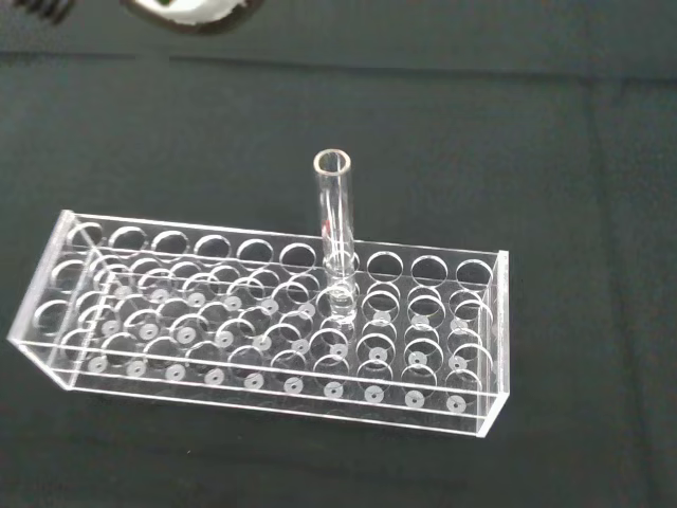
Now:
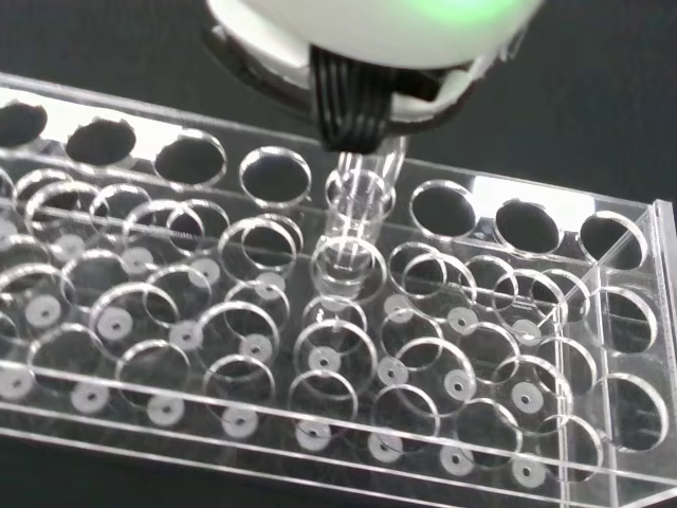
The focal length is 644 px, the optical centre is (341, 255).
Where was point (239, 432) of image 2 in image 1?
[293, 391]
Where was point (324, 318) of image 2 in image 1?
[334, 324]
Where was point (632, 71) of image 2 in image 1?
[537, 138]
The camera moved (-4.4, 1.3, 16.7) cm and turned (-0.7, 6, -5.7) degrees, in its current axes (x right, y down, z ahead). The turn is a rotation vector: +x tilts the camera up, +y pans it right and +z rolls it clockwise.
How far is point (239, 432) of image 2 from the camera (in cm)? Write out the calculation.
In image 1: (293, 391)
Lens distortion: small
Corrected for the turn = (293, 391) rotated by (0.7, -6, 5.7) degrees = (212, 376)
Disparity in y = 376 − 432 = -56 px
Pixels from centre = 376 − 255 = 121 px
Depth = (focal length × move down − pixels from centre × move ahead) ÷ disparity = (644 × 1.3 − 121 × 16.7) ÷ (-56) = (837.2 − 2020.7) ÷ (-56) = -1183.5 ÷ (-56) = 21.1 cm
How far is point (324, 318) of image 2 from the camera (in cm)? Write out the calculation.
In image 1: (334, 324)
Lens distortion: small
Corrected for the turn = (334, 324) rotated by (0.7, -6, 5.7) degrees = (260, 312)
Disparity in x = 260 − 324 = -64 px
Pixels from centre = 260 − 341 = -81 px
Depth = (focal length × move right − pixels from centre × move ahead) ÷ disparity = (644 × (-4.4) − (-81) × 16.7) ÷ (-64) = (-2833.6 − (-1352.7)) ÷ (-64) = -1480.9 ÷ (-64) = 23.1 cm
